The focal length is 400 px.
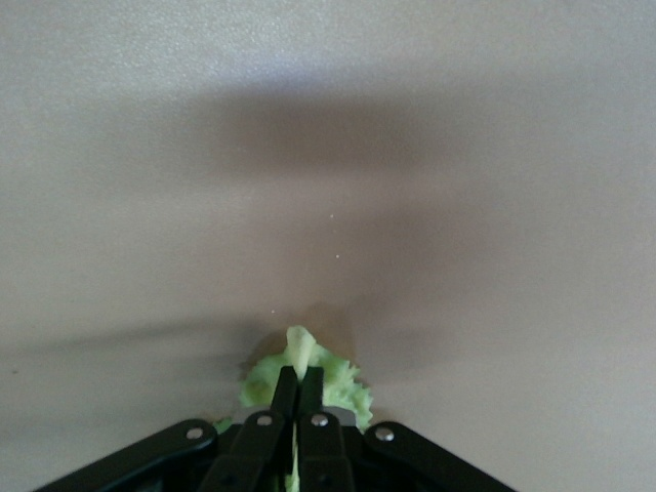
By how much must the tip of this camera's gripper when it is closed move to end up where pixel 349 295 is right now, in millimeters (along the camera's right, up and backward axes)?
(18, 40, -1)

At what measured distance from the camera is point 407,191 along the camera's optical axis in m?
0.150

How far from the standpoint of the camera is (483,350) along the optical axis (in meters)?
0.181

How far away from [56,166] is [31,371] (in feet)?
0.308

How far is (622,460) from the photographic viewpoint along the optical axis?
0.707ft

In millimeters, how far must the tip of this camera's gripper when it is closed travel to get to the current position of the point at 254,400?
25

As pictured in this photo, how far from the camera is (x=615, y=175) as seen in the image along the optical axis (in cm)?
15.2

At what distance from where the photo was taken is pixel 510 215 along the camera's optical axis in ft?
0.513

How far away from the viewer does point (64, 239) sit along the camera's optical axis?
0.486ft

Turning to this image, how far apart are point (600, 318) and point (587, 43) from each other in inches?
4.56

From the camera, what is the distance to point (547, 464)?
0.213 meters

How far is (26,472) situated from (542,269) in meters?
0.258

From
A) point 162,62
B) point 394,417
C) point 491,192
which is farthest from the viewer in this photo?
point 394,417

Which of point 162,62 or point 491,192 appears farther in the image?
point 491,192

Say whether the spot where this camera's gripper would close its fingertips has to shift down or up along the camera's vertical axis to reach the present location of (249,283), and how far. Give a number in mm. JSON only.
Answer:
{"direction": "up", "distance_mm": 45}

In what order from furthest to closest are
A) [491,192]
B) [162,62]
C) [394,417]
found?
1. [394,417]
2. [491,192]
3. [162,62]

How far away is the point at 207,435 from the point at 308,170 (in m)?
0.091

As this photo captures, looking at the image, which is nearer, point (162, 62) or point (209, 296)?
point (162, 62)

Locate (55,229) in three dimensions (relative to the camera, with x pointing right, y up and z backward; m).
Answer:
(-0.103, 0.007, -0.147)

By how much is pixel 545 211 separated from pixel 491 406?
3.95 inches

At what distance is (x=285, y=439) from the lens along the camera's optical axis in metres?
0.122

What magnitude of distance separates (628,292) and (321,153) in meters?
0.149

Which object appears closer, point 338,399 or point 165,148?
point 165,148

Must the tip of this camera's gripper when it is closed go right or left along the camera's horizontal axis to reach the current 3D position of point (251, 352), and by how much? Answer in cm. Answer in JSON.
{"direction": "left", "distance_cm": 2.4}

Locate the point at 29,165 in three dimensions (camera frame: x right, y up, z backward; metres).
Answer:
(-0.105, 0.029, -0.137)

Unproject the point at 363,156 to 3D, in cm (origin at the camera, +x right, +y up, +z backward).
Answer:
(1.2, 3.3, -14.4)

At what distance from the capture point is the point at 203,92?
0.434ft
